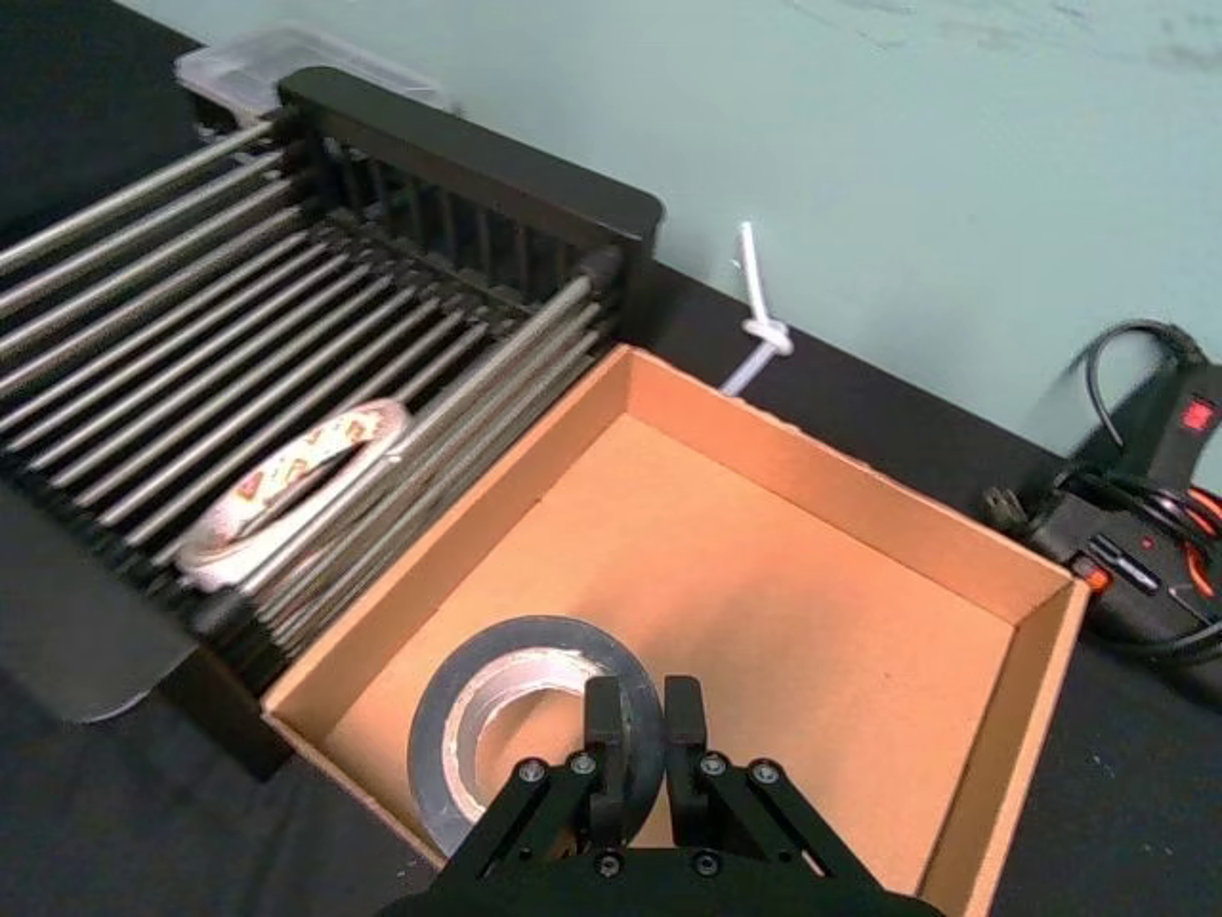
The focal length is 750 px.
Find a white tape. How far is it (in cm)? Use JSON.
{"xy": [249, 505], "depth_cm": 29.3}
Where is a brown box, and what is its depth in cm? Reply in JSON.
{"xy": [875, 644], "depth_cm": 28.7}
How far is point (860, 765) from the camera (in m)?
0.258
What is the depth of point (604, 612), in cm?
29.0
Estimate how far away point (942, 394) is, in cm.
37.8
